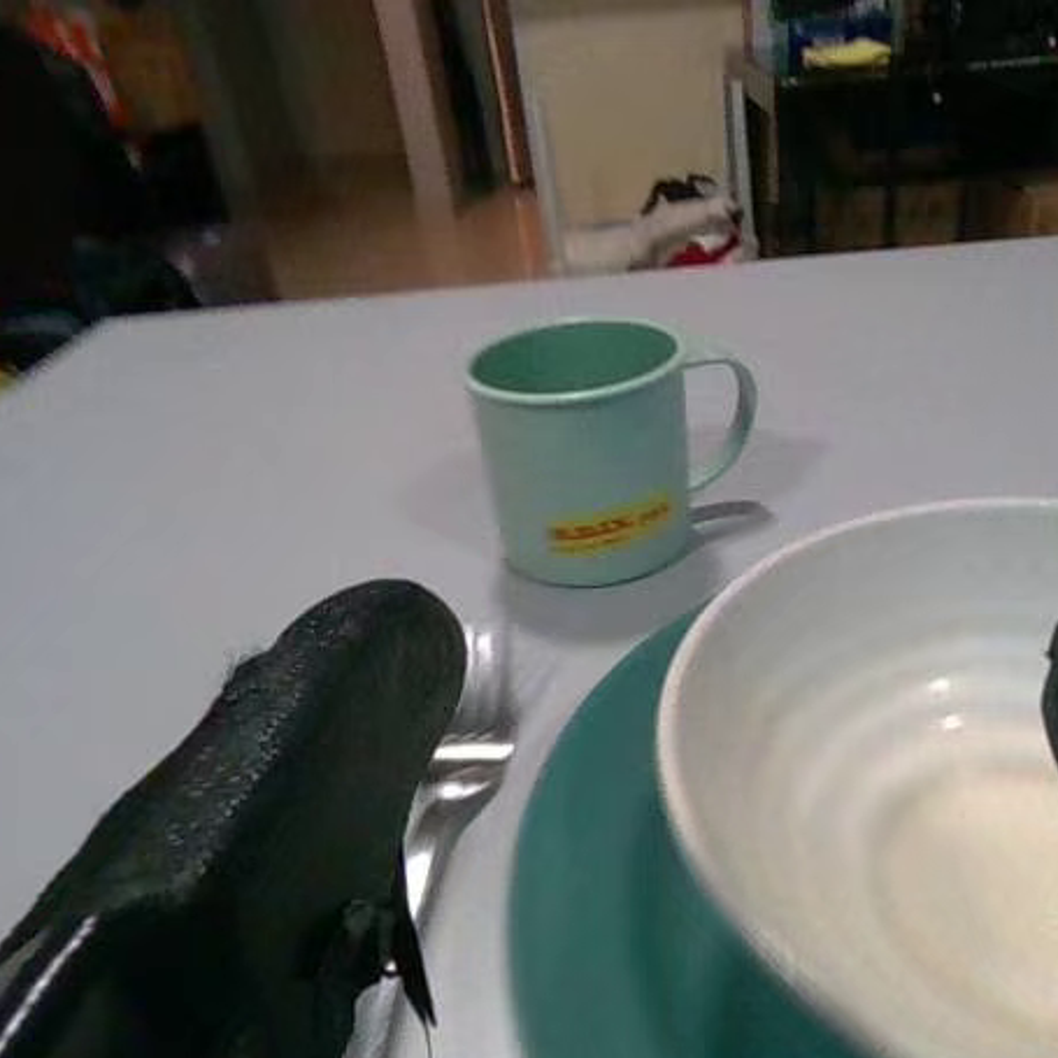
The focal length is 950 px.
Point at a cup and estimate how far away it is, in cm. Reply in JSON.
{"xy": [577, 401], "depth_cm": 30.7}
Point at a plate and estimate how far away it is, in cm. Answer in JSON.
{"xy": [649, 1017], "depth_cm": 18.1}
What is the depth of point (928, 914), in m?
0.196
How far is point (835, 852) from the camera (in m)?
0.200
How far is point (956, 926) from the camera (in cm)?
19.5
